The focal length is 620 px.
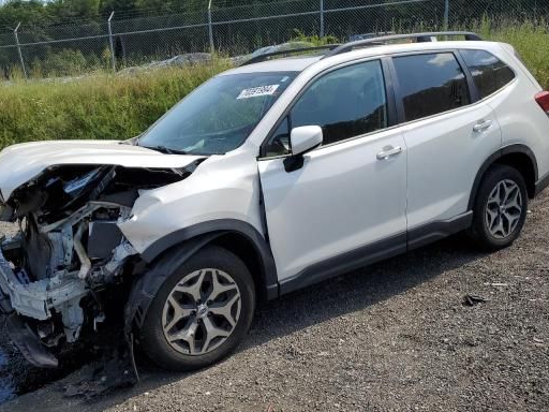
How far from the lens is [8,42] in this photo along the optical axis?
70.7 feet

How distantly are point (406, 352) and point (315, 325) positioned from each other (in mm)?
729

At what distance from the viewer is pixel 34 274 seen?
4.29 metres

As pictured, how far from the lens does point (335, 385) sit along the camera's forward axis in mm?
3564

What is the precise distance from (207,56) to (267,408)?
11137mm

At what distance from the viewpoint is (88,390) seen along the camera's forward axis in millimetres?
3764

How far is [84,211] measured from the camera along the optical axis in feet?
12.5

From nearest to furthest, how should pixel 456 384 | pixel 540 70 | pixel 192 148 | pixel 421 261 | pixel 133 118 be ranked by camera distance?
pixel 456 384
pixel 192 148
pixel 421 261
pixel 540 70
pixel 133 118

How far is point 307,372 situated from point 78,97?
10813mm

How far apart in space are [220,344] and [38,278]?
54.0 inches

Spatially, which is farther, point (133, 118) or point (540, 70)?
point (133, 118)

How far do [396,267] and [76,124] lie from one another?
879 cm

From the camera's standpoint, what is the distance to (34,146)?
14.5 ft

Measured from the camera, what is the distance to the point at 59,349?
4.28 meters

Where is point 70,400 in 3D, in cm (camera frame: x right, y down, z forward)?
(-122, 117, 368)

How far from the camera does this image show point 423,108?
4768mm

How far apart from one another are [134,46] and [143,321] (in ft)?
54.2

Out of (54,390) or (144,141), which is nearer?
(54,390)

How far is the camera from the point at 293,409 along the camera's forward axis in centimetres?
337

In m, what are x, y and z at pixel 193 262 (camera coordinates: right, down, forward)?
(-0.49, 0.34, 3.69)

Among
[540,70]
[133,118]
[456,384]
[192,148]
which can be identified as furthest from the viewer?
[133,118]

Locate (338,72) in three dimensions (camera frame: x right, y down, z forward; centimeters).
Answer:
(46, -97, 445)

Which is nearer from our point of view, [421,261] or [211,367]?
[211,367]
